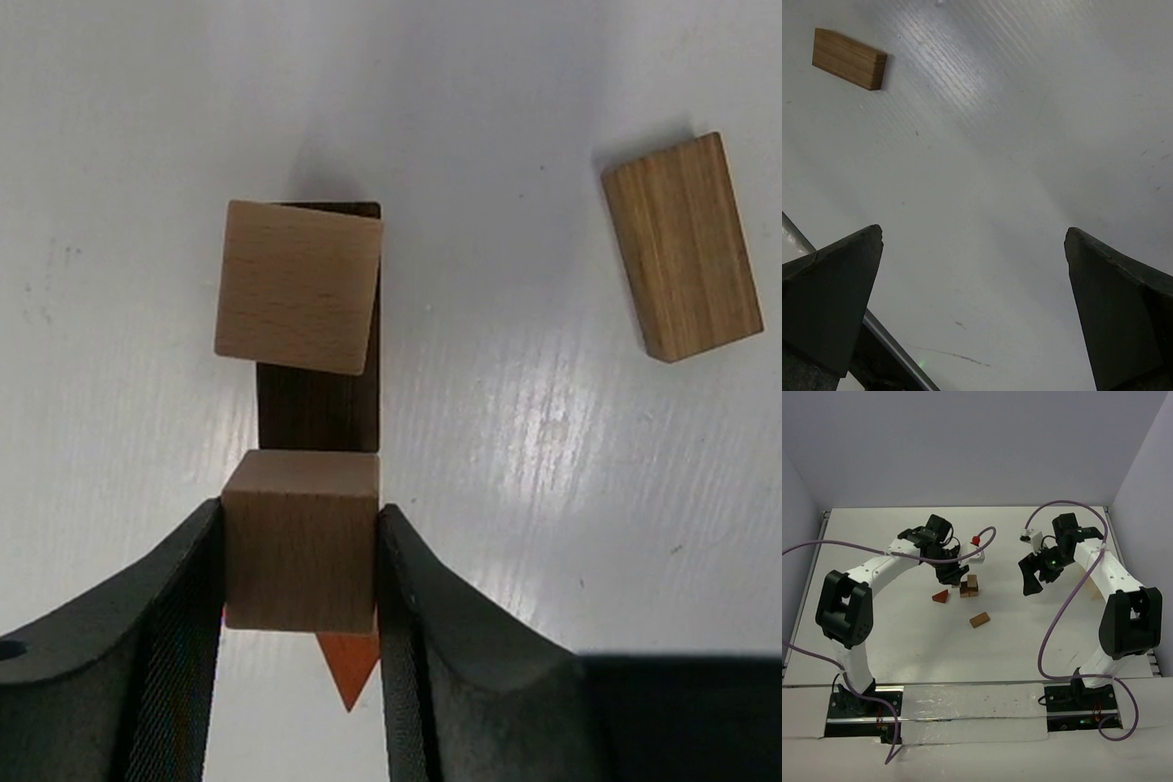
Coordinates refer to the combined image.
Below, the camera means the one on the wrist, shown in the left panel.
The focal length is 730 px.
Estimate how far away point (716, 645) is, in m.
0.252
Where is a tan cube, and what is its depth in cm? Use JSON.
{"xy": [299, 569], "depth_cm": 14.2}
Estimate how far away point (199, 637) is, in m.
0.116
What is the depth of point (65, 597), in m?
0.257
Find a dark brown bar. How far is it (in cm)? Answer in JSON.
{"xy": [318, 403], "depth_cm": 17.7}
